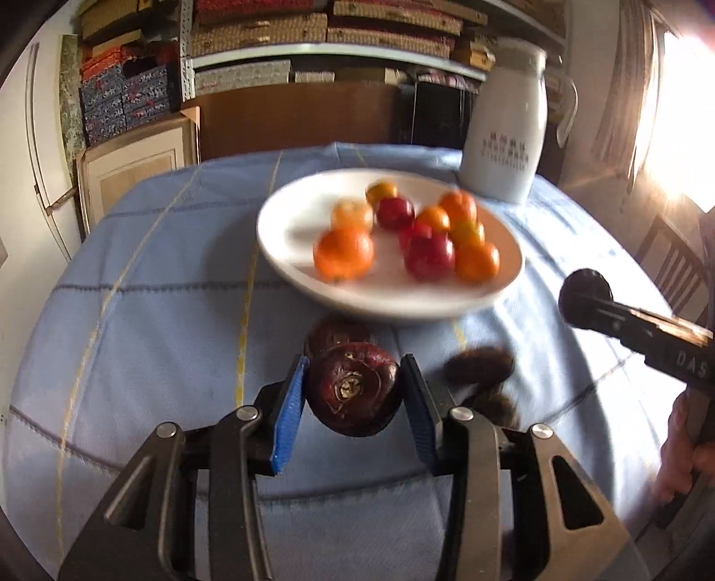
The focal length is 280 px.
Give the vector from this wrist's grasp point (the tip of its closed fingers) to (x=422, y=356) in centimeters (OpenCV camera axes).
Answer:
(4.8, 0.8, 5.1)

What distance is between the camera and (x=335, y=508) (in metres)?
0.110

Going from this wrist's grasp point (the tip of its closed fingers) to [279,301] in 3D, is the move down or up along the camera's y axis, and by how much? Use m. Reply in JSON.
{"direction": "up", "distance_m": 0.029}

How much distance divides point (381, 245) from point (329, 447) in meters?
0.186

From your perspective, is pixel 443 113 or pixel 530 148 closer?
pixel 530 148

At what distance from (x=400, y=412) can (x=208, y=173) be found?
485 mm

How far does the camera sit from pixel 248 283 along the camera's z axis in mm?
223

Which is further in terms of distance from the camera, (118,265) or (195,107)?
(195,107)

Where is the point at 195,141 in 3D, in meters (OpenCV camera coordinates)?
(-0.603, -0.585, 0.805)

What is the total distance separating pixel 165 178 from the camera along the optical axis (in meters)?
0.405

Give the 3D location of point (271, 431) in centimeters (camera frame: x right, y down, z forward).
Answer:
(-2.4, 4.0, 7.1)

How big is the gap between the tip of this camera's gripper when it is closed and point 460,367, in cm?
6.7

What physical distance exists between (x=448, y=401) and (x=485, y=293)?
0.152 metres

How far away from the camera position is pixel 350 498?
0.376 ft

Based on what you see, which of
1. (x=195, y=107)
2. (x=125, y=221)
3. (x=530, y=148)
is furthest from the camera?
(x=195, y=107)

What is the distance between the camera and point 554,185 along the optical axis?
46.53 inches

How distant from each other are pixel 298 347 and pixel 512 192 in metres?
0.423

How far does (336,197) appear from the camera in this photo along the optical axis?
317mm

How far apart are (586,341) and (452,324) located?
0.500ft

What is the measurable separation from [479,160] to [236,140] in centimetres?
92.6

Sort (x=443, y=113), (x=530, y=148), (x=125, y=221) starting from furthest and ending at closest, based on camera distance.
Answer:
(x=443, y=113)
(x=530, y=148)
(x=125, y=221)

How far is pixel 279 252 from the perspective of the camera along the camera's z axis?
21.5 centimetres

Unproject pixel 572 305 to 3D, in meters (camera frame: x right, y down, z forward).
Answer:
(0.135, 0.007, 0.130)

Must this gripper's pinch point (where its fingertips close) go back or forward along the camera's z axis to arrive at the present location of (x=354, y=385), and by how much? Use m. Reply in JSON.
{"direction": "back", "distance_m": 0.027}

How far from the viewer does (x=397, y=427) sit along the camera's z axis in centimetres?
14.6

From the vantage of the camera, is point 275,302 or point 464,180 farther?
point 464,180

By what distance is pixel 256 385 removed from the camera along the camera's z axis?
15.9cm
